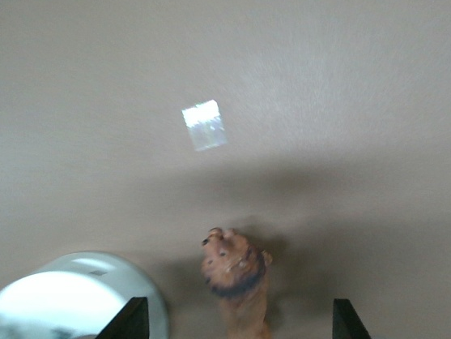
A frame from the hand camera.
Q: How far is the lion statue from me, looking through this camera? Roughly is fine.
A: Around 0.17 m.
